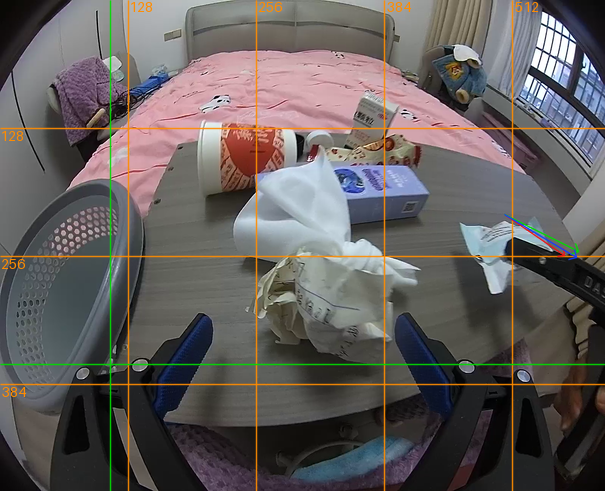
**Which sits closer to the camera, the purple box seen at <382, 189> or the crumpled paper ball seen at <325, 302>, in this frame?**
The crumpled paper ball, I think.

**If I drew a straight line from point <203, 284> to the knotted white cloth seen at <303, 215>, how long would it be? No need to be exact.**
roughly 3 inches

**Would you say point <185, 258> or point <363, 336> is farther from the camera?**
Point <185, 258>, I'd say.

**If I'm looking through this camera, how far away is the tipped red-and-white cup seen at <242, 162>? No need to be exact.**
Its depth is about 7 inches.

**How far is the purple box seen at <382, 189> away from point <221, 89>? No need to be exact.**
They're about 29 inches apart.

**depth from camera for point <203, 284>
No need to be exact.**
About 6 inches.

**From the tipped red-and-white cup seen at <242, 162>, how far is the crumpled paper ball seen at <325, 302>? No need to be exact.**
That's roughly 5 inches.

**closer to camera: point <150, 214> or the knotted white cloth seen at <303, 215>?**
Going with the knotted white cloth seen at <303, 215>.

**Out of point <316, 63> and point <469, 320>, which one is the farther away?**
Point <316, 63>, it's more distant.

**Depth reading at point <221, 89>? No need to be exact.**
That's 23 inches.

